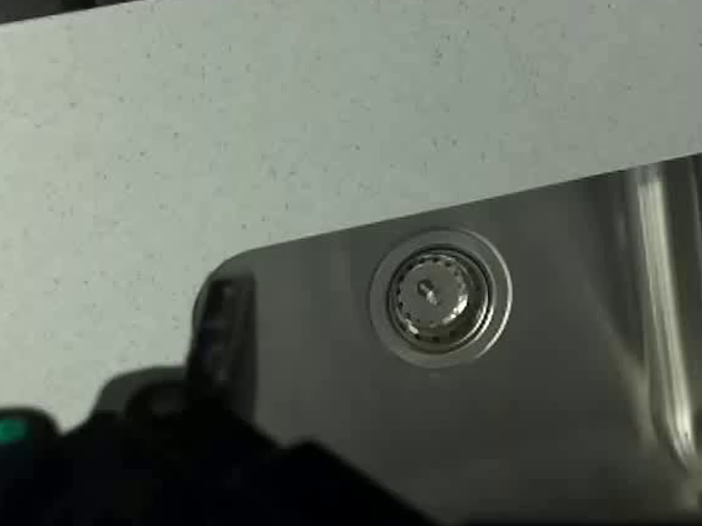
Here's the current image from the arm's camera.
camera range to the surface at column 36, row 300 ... 20.1 in
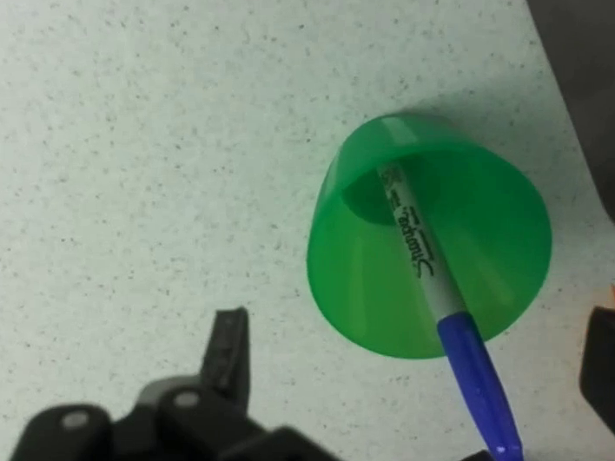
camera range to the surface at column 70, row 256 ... 11.5 in
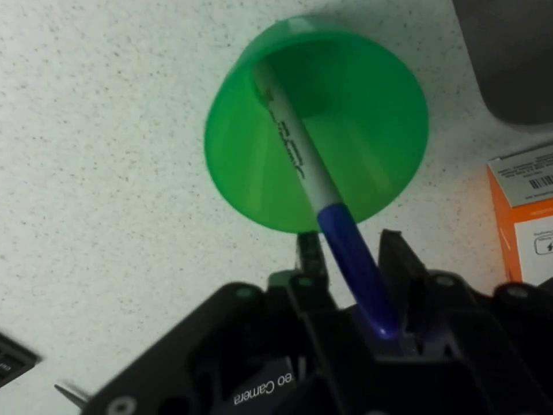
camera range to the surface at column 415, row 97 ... 5.6 in
